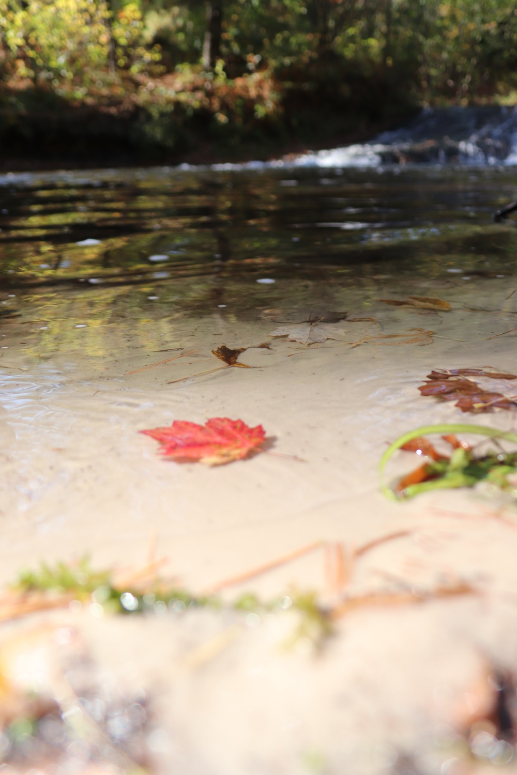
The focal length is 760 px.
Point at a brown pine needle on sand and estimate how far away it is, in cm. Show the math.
Location: (161, 362)
Edges: (124, 375), (195, 350)
Apparent size = sqrt((195 - 124)^2 + (375 - 350)^2) = 75 px
Physical size: about 5.3 cm
Distance from the camera = focal length * physical size / apparent size = 760 * 5.3 / 75 = 53.7 cm
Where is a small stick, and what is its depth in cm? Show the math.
Location: (398, 598)
Edges: (329, 611), (476, 590)
Apparent size = sqrt((476 - 329)^2 + (611 - 590)^2) = 148 px
Physical size: about 5.6 cm
Distance from the camera = focal length * physical size / apparent size = 760 * 5.6 / 148 = 28.8 cm
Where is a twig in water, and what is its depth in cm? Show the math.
Location: (263, 567)
Edges: (204, 593), (322, 542)
Apparent size = sqrt((322 - 204)^2 + (593 - 542)^2) = 129 px
Physical size: about 5.1 cm
Distance from the camera = focal length * physical size / apparent size = 760 * 5.1 / 129 = 30.0 cm
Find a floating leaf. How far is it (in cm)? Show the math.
Location: (209, 440)
Edges: (140, 432), (264, 438)
Apparent size = sqrt((264 - 140)^2 + (438 - 432)^2) = 124 px
Physical size: about 6.5 cm
Distance from the camera = focal length * physical size / apparent size = 760 * 6.5 / 124 = 39.8 cm
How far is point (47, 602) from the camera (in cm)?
29.2
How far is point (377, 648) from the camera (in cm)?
26.9
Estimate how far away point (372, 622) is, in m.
0.277
